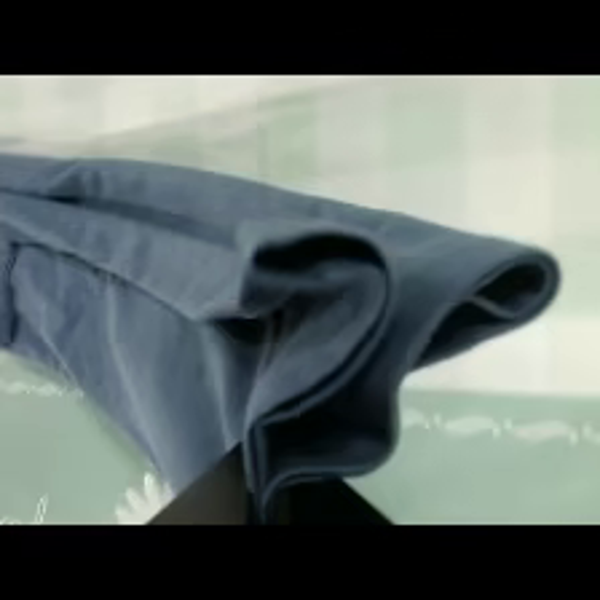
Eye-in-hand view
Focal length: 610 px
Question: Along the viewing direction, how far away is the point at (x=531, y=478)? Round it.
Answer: 12 in

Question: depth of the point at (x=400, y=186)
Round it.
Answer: 13 in

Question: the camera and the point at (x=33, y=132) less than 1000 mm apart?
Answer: yes

